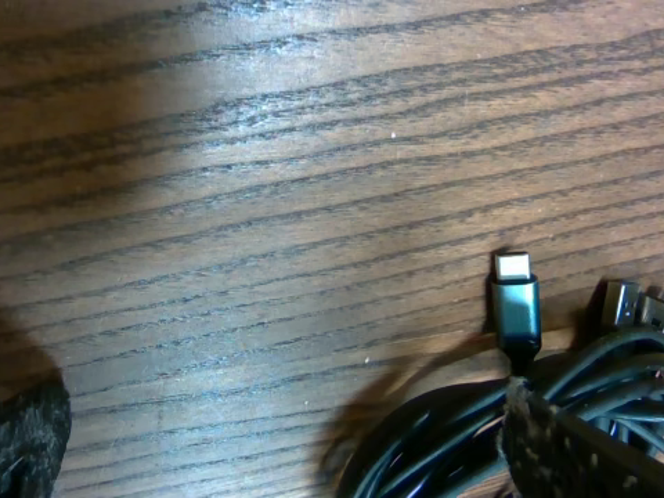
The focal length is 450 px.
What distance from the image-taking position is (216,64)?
0.08 m

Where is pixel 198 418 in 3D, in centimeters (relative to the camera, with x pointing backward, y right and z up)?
(-10.7, -3.3, -4.1)

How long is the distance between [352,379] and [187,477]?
50 millimetres

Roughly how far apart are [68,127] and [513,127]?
0.10 meters

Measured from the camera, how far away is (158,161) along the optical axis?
82 mm

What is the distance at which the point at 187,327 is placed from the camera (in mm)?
97

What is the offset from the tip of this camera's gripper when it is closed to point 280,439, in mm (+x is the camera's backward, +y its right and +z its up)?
(-25, -5, -17)

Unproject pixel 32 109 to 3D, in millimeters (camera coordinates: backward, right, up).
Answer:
(-71, -50, 23)

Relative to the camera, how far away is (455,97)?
10.2 cm

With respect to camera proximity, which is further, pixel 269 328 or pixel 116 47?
pixel 269 328

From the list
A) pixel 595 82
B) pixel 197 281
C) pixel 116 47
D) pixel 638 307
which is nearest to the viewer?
pixel 116 47

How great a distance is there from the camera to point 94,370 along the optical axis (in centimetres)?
9.2

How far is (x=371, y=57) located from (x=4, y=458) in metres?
0.10

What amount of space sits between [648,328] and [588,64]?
0.242 feet

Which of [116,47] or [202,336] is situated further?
[202,336]

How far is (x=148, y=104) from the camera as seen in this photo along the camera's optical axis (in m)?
0.08

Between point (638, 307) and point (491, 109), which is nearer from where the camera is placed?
point (491, 109)

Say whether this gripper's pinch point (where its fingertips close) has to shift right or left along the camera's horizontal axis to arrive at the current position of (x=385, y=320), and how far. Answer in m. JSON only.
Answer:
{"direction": "right", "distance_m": 0.023}

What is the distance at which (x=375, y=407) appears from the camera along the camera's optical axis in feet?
0.42

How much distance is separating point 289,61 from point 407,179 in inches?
1.48

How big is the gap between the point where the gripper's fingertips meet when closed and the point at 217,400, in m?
0.02

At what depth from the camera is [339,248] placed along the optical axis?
10.4 centimetres

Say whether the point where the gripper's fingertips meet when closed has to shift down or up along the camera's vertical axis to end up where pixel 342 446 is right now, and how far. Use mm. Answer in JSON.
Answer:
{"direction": "down", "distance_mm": 23}

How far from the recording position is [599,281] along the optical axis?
14.5 cm

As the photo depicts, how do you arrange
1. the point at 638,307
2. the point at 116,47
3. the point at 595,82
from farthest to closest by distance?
1. the point at 638,307
2. the point at 595,82
3. the point at 116,47

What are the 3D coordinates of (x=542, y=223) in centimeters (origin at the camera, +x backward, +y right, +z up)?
(-12.7, 5.7, 0.7)

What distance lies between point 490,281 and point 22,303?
0.368ft
